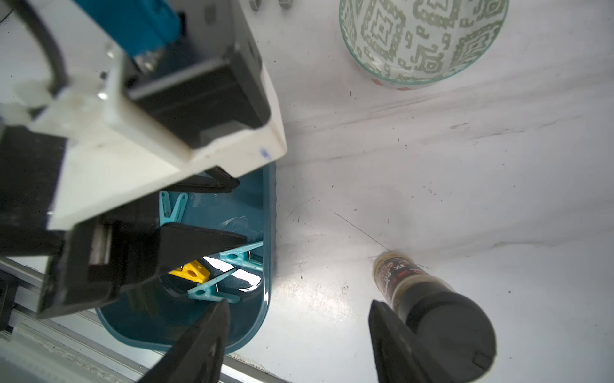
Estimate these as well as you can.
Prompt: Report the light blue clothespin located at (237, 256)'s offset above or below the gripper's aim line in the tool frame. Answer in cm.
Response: 6.8 centimeters down

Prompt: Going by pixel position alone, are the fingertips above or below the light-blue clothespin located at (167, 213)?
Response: below

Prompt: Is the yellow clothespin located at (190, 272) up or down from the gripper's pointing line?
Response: down

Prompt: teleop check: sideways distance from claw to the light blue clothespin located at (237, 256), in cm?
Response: 6.6 centimeters left

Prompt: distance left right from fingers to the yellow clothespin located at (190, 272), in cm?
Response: 12.0 centimeters left

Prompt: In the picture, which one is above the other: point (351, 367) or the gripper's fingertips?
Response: the gripper's fingertips

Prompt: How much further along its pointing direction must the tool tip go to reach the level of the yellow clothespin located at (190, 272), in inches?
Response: 4.3 inches

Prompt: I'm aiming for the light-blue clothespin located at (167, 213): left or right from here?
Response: left

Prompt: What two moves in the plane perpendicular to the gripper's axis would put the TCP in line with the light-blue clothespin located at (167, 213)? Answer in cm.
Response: 15.3 centimeters left and 4.2 centimeters down

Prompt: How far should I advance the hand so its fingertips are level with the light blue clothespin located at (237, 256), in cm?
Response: 10.9 centimeters

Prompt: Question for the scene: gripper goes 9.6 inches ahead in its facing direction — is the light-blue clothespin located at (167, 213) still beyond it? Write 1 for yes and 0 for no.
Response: 0

